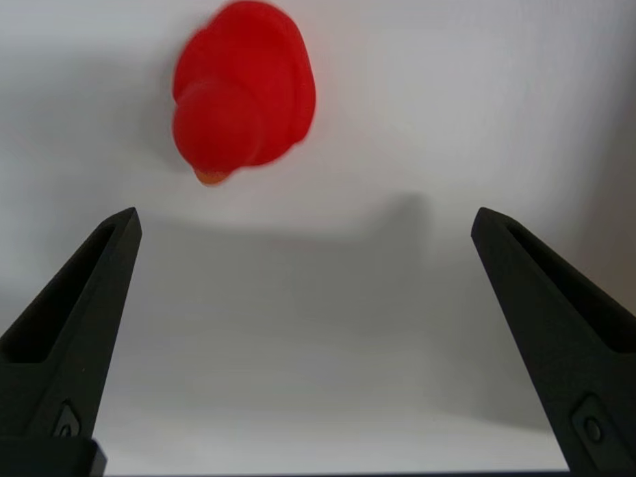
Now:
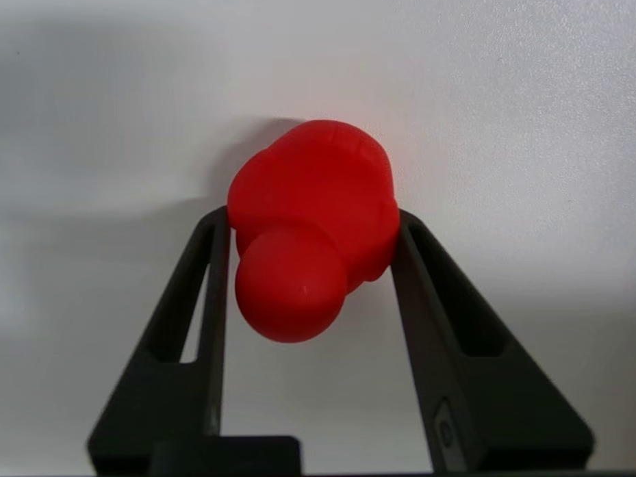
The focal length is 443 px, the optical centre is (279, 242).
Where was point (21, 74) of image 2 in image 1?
out of view
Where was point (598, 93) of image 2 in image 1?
out of view
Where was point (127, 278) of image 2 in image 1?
[126, 166]
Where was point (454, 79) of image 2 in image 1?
out of view
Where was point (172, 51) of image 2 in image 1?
out of view
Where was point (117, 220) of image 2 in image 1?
[119, 112]
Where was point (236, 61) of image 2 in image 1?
out of view
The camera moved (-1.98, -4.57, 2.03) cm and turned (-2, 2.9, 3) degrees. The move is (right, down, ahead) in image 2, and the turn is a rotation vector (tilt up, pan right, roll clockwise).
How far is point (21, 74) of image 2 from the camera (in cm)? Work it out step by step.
Match in image 1: out of view, so can't triangulate
Depth ≈ 12.9 cm
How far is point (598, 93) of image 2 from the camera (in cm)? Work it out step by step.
Match in image 1: out of view, so can't triangulate
Depth ≈ 10.5 cm
